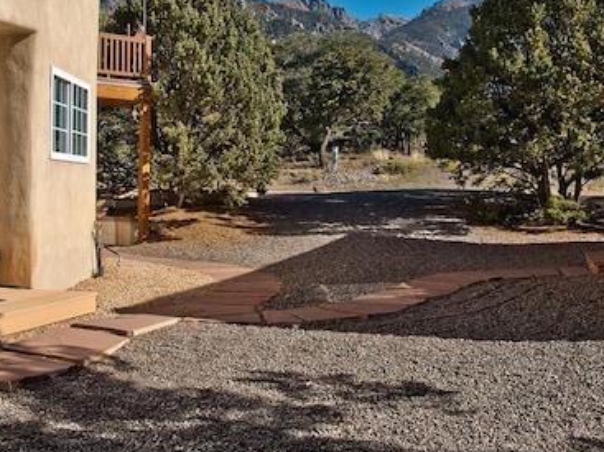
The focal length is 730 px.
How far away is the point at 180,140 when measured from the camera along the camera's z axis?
51.2 feet

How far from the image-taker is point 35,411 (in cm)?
434

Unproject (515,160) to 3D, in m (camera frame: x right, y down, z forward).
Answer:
(5.01, -1.56, 17.50)

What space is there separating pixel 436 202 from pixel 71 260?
15.5m

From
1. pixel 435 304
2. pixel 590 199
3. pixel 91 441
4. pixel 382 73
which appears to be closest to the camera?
pixel 91 441

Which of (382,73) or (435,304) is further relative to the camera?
(382,73)

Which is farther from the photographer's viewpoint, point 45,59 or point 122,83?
point 122,83

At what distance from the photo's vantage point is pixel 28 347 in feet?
18.4

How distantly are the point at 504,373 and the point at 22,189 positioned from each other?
4.88 metres

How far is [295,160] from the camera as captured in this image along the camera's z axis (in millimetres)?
41681

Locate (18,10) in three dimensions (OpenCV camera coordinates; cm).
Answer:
(-278, -212, 690)

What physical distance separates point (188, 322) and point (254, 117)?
35.5 ft

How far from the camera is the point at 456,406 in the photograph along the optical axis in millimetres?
4534

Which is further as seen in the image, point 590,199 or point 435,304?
point 590,199

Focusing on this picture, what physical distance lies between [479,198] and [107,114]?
39.3 ft

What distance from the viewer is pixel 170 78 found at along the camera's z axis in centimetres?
1648

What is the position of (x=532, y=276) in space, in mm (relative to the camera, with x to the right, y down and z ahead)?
(3059, 670, 10028)

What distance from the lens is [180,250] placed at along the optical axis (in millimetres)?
14599

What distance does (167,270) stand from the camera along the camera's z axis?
11.0 metres

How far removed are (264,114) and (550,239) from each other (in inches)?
290

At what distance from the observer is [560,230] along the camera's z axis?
17503 millimetres

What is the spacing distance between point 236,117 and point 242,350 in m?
11.7

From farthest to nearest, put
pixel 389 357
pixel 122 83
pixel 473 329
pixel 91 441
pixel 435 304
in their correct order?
pixel 122 83
pixel 435 304
pixel 473 329
pixel 389 357
pixel 91 441
